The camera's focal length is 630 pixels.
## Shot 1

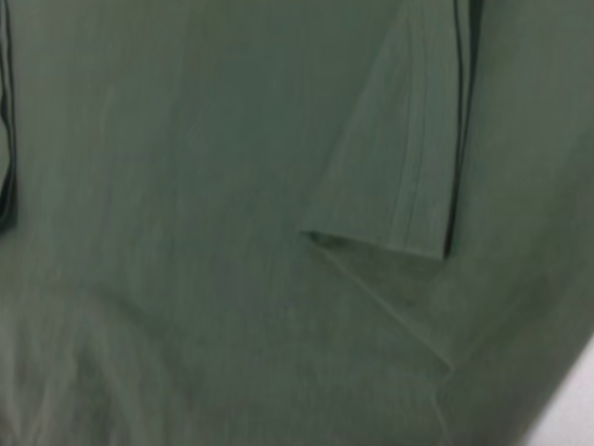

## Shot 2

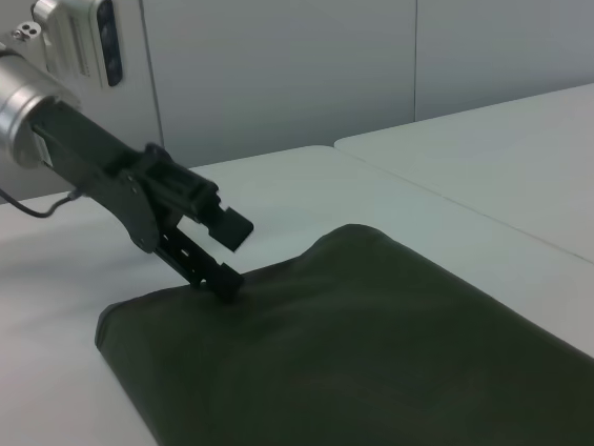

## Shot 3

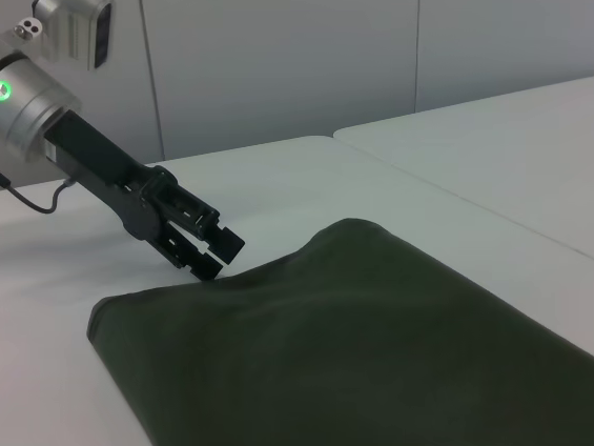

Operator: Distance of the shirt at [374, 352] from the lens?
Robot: Estimated at 39.2 cm.
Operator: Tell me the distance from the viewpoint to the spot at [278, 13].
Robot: The camera is 88.5 cm from the spot at [278, 13].
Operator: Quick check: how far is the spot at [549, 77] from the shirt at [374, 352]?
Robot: Close to 83.7 cm.
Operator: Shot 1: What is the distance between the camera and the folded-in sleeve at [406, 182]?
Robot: 23.0 cm.
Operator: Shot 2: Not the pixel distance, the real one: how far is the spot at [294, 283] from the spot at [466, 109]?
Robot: Roughly 66.8 cm in a straight line.
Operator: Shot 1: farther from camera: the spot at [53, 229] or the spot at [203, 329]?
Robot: The spot at [53, 229] is further.
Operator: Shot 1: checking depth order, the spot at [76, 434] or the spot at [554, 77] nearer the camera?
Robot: The spot at [554, 77] is closer.
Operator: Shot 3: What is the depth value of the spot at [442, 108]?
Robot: 96.1 cm or so.
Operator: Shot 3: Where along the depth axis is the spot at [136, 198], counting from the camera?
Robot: Estimated at 47.5 cm.
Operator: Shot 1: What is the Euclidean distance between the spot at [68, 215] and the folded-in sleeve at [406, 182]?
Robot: Looks like 18.6 cm.
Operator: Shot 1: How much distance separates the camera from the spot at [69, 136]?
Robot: Depth: 33.8 cm.
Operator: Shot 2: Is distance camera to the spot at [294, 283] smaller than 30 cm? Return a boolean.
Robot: false
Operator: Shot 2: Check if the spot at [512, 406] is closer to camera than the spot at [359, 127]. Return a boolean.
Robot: true
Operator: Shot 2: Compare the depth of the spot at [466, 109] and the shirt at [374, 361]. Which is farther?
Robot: The more distant is the spot at [466, 109].
